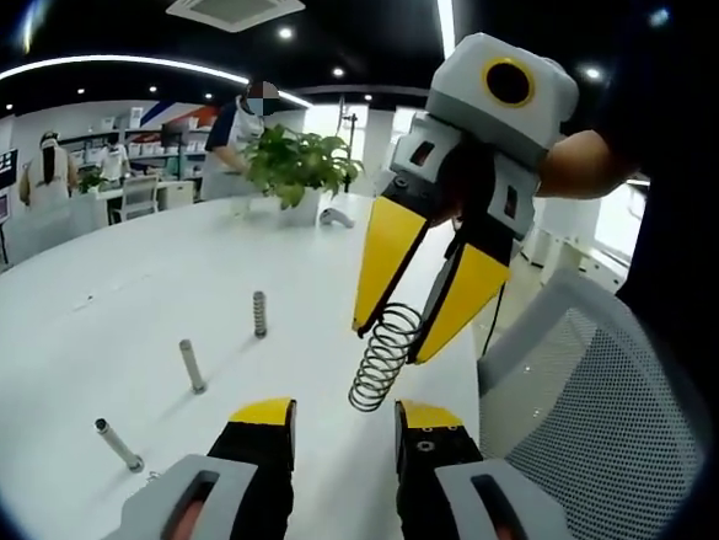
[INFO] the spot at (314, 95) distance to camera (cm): 456.4
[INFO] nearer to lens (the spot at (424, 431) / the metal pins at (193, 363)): spot at (424, 431)
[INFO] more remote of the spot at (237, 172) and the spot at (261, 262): spot at (237, 172)
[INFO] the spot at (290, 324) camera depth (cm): 32.1
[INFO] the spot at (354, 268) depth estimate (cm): 52.6
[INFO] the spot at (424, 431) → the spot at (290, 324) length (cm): 26.9
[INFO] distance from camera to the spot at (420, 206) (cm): 9.6
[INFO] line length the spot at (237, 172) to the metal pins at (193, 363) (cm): 132.5
